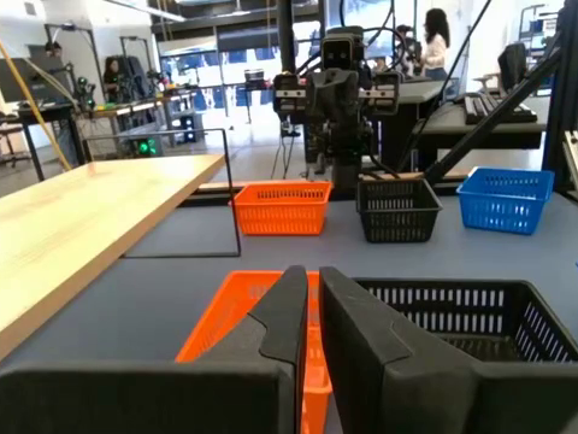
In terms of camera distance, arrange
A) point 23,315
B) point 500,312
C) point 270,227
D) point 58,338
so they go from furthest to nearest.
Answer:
1. point 270,227
2. point 58,338
3. point 500,312
4. point 23,315

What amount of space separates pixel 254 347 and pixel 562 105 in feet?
2.538

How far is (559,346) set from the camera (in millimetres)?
276

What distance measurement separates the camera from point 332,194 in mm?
766

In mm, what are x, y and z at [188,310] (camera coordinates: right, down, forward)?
(-115, 107, 441)

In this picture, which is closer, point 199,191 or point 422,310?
point 422,310

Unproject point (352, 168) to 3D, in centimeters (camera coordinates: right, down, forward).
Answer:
(11.9, -9.2, 74.7)

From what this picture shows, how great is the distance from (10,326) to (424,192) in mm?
591

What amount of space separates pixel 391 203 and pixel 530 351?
40.9cm

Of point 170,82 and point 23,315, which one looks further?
point 170,82

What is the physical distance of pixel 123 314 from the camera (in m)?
0.446

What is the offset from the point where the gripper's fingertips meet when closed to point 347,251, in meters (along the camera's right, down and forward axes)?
(0.076, 0.028, 0.443)

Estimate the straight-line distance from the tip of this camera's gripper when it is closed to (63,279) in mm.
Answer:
164

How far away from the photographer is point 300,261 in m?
0.537

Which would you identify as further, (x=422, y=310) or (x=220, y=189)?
(x=220, y=189)

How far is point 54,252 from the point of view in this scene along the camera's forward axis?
0.800ft

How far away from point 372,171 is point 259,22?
128.38 inches

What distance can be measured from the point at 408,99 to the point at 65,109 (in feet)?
11.000

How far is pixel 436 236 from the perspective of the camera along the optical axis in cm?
57.0

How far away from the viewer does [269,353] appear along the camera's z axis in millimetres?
61

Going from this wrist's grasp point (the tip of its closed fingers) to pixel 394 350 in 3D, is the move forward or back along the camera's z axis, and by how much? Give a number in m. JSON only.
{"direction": "back", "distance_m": 0.047}

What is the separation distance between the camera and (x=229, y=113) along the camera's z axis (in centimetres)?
374.1

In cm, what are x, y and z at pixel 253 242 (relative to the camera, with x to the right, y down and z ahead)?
(-5.6, 4.0, 60.9)

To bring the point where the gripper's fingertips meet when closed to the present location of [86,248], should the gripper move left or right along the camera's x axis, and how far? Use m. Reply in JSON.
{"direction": "left", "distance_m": 0.137}

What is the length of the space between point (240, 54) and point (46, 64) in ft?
5.637

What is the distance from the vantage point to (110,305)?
1.531ft

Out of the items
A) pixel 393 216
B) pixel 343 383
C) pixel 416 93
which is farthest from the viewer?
pixel 416 93
